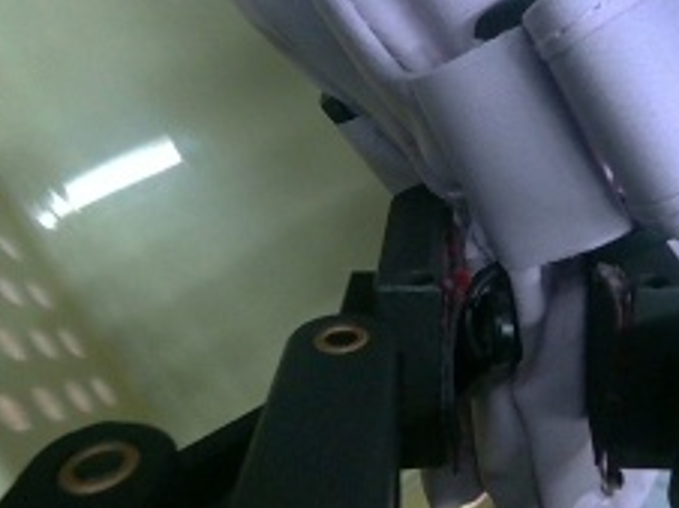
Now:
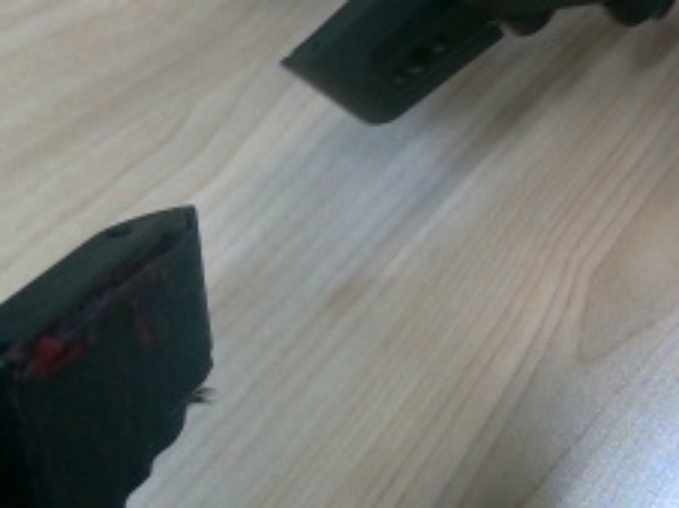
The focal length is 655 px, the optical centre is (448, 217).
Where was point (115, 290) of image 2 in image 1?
on the gripper
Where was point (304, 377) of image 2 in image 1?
out of view
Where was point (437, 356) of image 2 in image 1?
out of view
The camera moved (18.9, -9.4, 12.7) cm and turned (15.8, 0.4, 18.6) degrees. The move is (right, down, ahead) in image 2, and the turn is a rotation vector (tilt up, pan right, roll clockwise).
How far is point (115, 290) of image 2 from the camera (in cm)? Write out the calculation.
Same point in image 1: it moves with the camera, so can't triangulate
Depth ~ 6.8 cm
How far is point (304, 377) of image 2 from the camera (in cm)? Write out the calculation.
Same point in image 1: out of view, so can't triangulate
Depth ~ 15.4 cm
